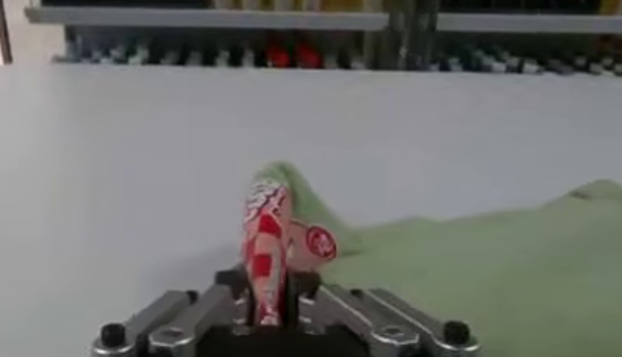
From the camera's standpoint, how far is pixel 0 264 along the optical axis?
0.27 metres

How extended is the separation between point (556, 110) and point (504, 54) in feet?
3.32

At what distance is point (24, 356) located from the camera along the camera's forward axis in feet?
0.72

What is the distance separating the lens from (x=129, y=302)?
254 millimetres

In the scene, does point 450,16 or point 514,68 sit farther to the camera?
point 514,68

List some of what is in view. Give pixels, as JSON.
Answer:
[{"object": "T-shirt", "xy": [550, 280]}]

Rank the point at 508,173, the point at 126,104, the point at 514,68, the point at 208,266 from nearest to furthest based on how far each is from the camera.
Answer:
the point at 208,266 < the point at 508,173 < the point at 126,104 < the point at 514,68

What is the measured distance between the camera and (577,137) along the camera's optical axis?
0.48 meters

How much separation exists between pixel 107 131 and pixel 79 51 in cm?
112.6

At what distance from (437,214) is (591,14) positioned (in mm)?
1204

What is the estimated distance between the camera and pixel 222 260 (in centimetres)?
29.1

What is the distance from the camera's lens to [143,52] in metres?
1.30

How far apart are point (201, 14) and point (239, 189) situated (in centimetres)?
94.8

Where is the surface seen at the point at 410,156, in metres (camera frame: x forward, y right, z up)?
(0.424, 0.077, 0.018)

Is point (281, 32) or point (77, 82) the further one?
point (281, 32)

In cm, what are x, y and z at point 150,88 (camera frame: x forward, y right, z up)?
(51.2, -16.5, 9.2)

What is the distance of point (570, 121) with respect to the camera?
512 millimetres

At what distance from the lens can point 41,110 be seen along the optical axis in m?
0.45
